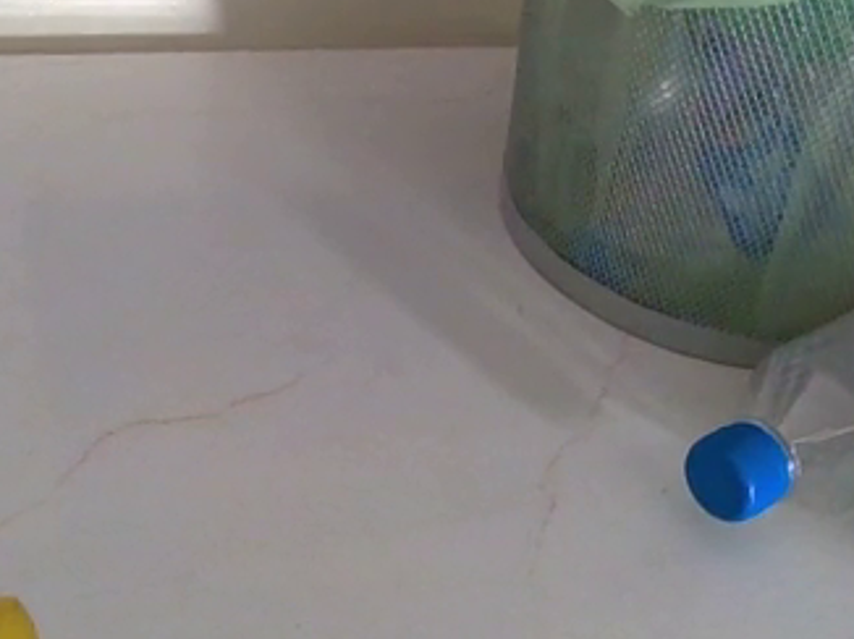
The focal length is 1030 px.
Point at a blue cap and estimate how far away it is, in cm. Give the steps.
Location: (737, 464)
Edges: (696, 499), (781, 443)
Apparent span = √((781 − 696)² + (499 − 443)²) = 102 px
True span ≈ 3.4 cm
Distance from the camera = focal length × true span / apparent span = 1030 × 3.4 / 102 = 34.3 cm
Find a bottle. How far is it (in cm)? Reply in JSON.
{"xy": [852, 399], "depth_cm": 35.7}
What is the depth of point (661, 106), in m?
0.375
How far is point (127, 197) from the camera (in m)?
0.476
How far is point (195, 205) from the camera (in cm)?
47.8
